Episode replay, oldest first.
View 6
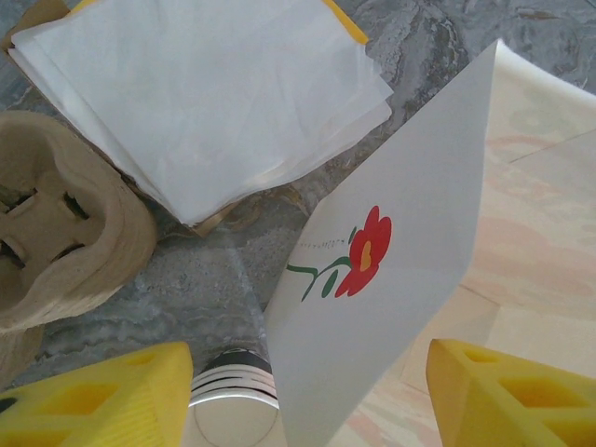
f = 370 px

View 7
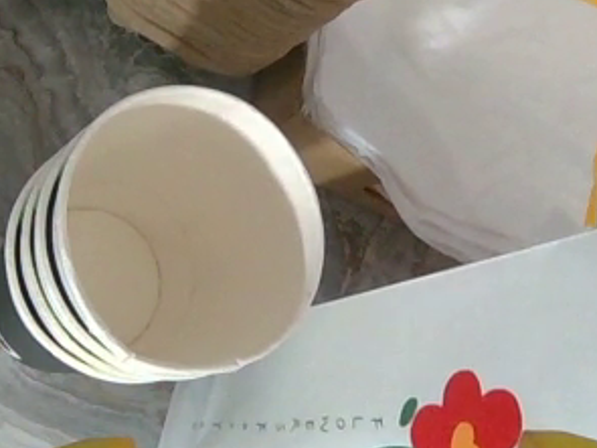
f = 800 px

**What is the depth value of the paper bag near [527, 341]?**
21.0 centimetres.

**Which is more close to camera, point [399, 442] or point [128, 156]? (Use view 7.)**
Point [399, 442].

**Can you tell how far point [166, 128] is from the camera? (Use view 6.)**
28.9 centimetres.

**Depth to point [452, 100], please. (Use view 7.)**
46.9 centimetres.

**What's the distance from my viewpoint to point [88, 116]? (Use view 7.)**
39.9 centimetres.

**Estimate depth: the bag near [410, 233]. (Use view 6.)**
10.8 centimetres.

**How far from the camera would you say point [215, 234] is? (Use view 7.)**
30.5 centimetres.

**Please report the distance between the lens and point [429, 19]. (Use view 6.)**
38.4 centimetres.

